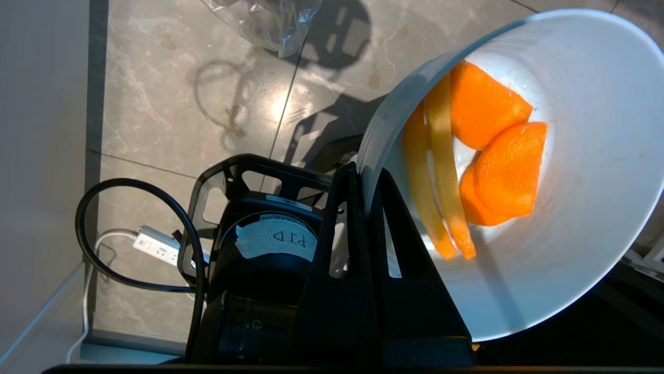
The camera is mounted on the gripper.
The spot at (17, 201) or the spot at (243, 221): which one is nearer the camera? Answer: the spot at (243, 221)
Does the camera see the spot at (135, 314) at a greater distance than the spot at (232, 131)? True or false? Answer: true
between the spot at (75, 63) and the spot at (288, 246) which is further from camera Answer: the spot at (75, 63)
